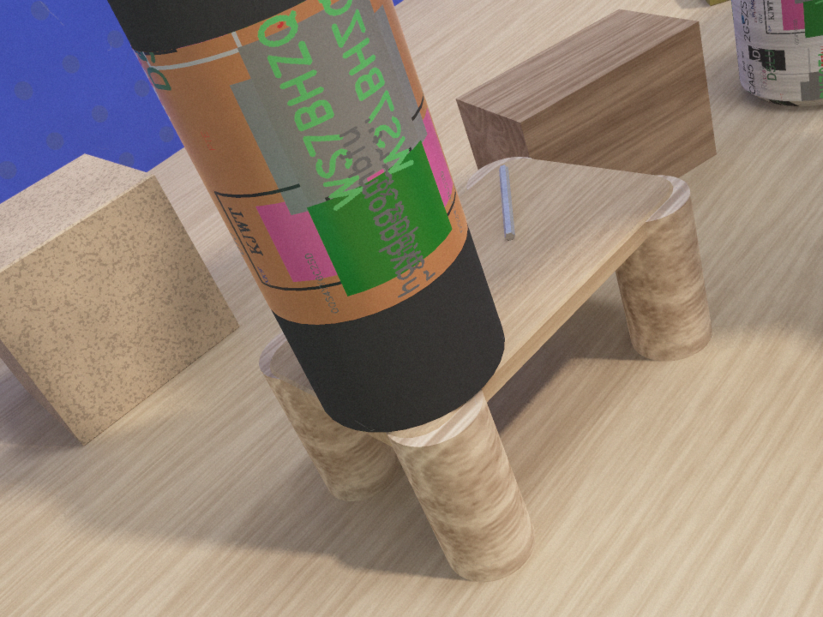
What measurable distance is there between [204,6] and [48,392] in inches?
10.13

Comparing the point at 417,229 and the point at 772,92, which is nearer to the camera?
the point at 417,229

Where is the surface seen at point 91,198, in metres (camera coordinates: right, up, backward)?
(-0.145, 0.050, -0.380)

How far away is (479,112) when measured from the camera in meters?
0.38

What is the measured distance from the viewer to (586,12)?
24.69 inches

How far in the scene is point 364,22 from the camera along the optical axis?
18.2cm

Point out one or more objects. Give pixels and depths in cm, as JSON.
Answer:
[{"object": "block", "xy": [602, 100], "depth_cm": 36.8}]

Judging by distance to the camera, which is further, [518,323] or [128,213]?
[128,213]

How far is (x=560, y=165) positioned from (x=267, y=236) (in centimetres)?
15.8

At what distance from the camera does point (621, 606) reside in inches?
9.47

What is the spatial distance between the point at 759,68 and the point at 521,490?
0.871 feet

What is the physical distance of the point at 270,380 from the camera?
0.912ft

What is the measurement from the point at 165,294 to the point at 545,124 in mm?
192

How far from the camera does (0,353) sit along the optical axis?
0.41 meters

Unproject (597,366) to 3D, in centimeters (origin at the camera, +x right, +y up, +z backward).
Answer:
(7.1, -2.2, -32.2)

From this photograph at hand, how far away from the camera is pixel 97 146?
2.069ft

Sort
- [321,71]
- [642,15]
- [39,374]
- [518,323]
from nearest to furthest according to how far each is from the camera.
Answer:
[321,71]
[518,323]
[39,374]
[642,15]

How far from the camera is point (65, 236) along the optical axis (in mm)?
361
